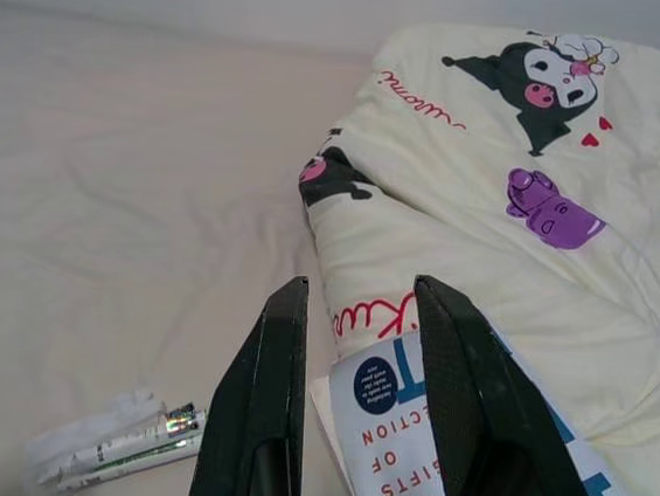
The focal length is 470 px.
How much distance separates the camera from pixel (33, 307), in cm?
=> Maybe 48 cm.
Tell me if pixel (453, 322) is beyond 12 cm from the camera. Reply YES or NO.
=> NO
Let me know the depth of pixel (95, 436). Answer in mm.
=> 380 mm, roughly.
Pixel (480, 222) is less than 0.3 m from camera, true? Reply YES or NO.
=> NO
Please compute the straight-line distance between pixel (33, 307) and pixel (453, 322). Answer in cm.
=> The distance is about 51 cm.
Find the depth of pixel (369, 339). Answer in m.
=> Depth: 0.38 m.
